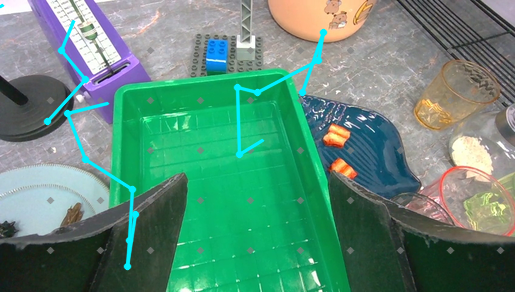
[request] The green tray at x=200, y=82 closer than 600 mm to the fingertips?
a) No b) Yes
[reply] b) Yes
